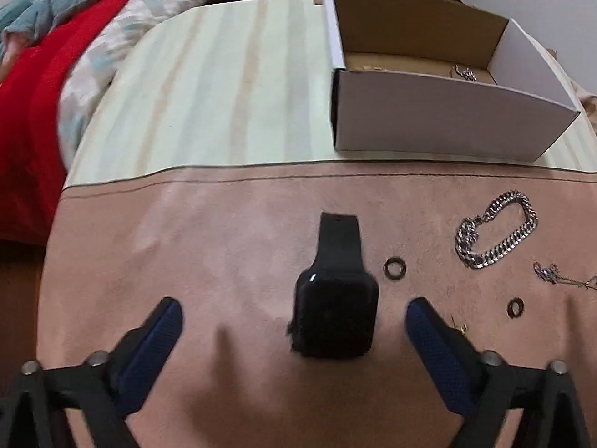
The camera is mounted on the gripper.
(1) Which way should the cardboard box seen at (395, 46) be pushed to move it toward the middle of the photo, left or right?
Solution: left
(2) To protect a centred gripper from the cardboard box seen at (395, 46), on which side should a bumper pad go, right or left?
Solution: right
